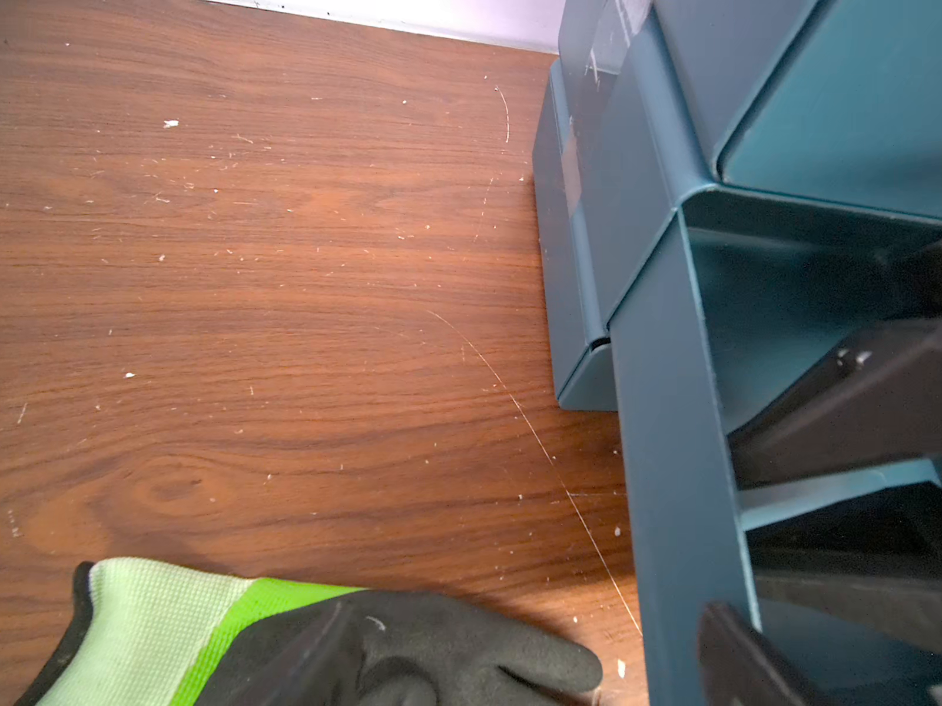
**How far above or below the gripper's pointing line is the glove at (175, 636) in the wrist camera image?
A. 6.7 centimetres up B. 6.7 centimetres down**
B

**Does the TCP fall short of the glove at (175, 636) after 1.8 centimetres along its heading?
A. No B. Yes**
B

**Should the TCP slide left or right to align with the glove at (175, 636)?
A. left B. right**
A

